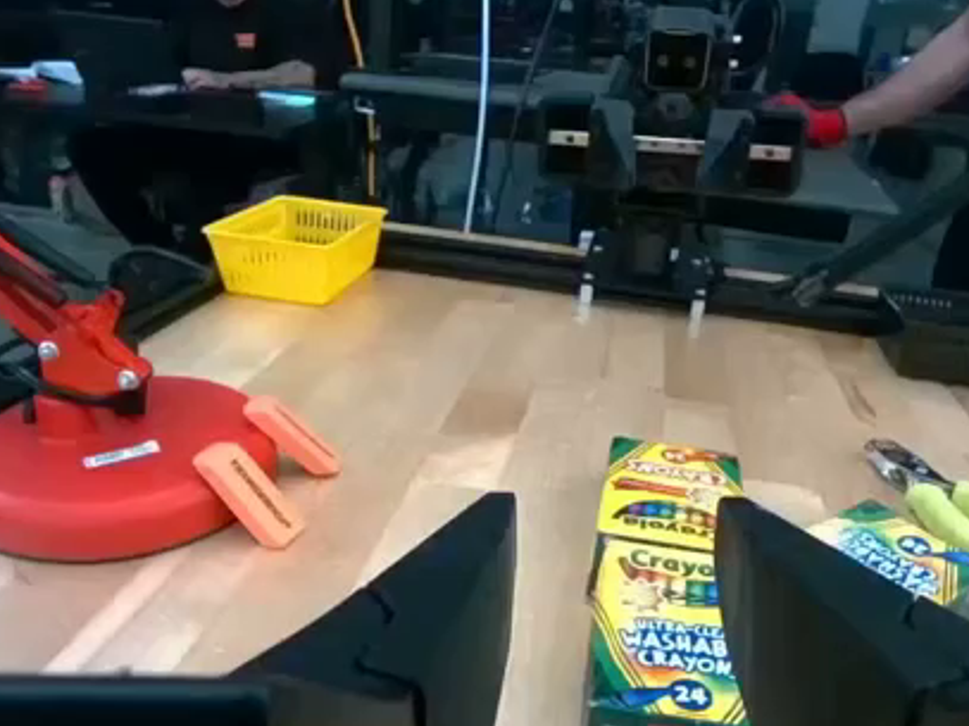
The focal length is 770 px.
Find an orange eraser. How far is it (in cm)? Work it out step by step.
Location: (229, 470)
Edges: (209, 446), (291, 542)
Apparent span = sqrt((291 - 209)^2 + (542 - 446)^2) = 126 px
True span: about 6.0 cm
Depth = focal length * true span / apparent span = 770 * 6.0 / 126 = 36.7 cm
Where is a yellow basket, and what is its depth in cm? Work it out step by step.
Location: (291, 246)
Edges: (207, 238), (372, 259)
Apparent span = sqrt((372 - 207)^2 + (259 - 238)^2) = 166 px
True span: about 14.4 cm
Depth = focal length * true span / apparent span = 770 * 14.4 / 166 = 66.8 cm
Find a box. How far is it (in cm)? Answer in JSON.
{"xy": [944, 574], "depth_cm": 36.3}
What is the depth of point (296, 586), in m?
0.347
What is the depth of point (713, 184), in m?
0.514
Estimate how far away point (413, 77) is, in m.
1.098
